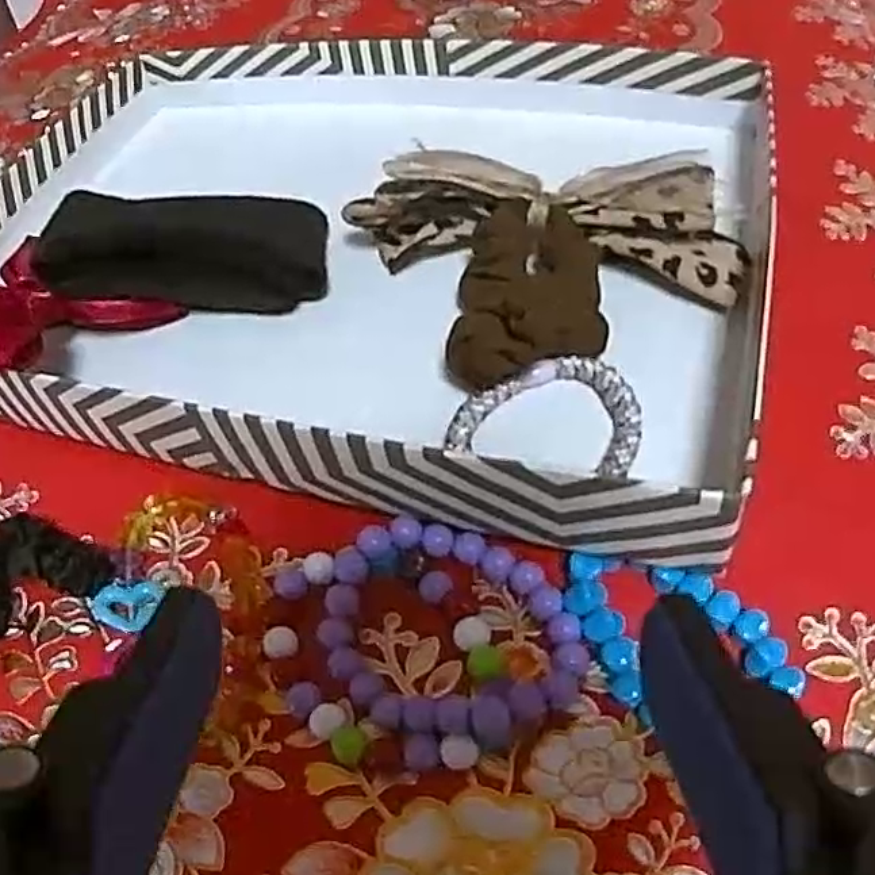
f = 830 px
### Suppose a robot must pull the striped tray at (636, 519), not push it, so it lines up with the image centre. Which side of the striped tray at (636, 519) should the gripper hold, left or right?
left

### Which side edge, left or right, could the striped tray at (636, 519) reach with the shorter sideways trip?
right

